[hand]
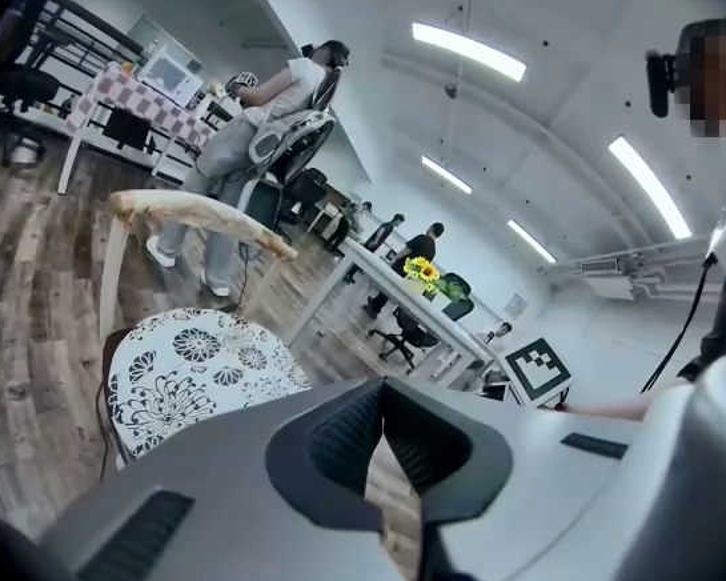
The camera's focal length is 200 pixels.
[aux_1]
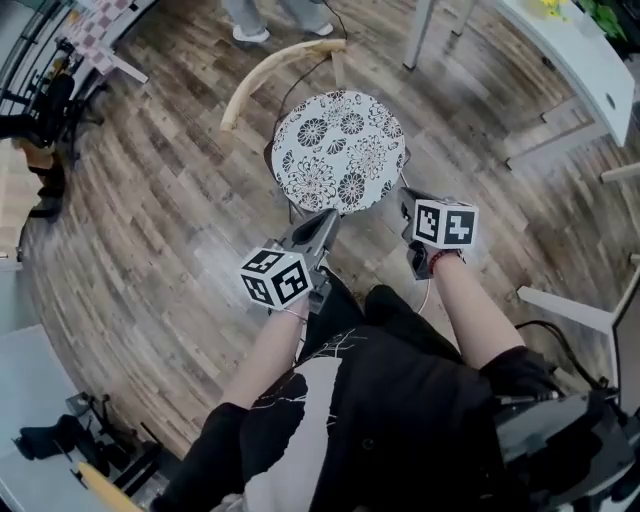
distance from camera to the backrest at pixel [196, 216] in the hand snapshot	1.0 ft
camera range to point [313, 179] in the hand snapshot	8.4 ft
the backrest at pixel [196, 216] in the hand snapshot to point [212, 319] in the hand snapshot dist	0.8 ft
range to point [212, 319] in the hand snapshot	1.4 ft
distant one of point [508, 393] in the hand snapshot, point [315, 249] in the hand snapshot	point [315, 249] in the hand snapshot
